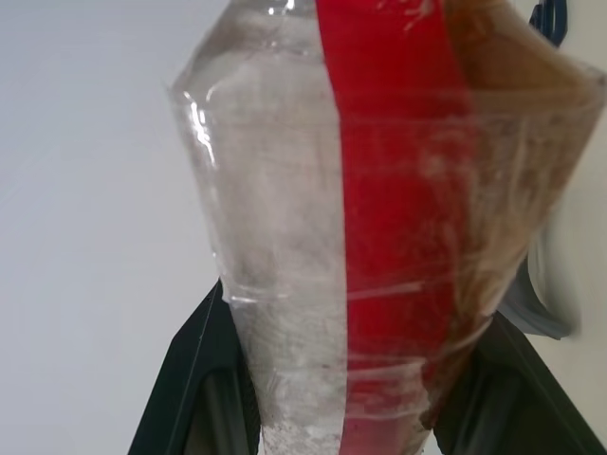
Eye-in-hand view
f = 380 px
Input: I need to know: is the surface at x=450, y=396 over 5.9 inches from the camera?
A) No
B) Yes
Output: A
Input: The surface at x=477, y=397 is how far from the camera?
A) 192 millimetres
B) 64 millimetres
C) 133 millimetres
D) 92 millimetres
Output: B
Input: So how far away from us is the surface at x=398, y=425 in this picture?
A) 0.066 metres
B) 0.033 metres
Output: A
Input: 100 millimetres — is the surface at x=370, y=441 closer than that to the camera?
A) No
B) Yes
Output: B
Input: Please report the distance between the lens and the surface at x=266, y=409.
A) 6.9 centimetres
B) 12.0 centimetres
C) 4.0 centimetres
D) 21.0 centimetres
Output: A
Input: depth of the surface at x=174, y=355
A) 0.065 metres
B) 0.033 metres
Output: A
